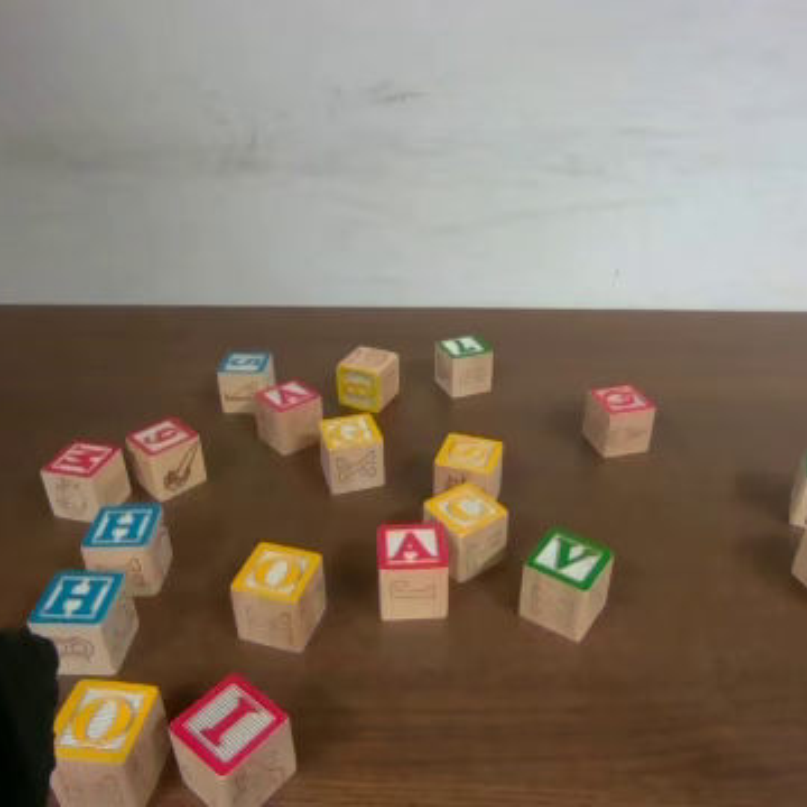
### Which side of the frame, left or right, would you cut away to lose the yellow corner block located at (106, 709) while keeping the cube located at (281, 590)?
left

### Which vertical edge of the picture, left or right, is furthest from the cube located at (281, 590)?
right

